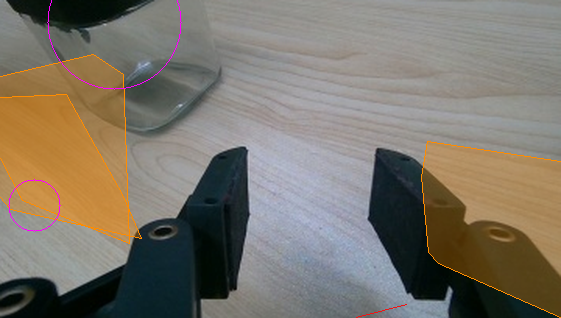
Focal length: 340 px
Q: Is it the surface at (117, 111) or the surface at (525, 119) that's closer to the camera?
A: the surface at (525, 119)
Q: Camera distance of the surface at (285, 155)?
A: 16.8 cm
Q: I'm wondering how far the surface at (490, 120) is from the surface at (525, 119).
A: 1.6 cm
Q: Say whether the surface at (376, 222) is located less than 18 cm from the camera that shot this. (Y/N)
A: Y
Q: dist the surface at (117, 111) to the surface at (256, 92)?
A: 7.9 cm
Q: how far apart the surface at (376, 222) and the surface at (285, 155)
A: 7.6 cm
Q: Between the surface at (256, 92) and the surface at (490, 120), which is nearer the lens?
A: the surface at (490, 120)
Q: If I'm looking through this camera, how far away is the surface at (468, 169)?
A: 14.8 cm
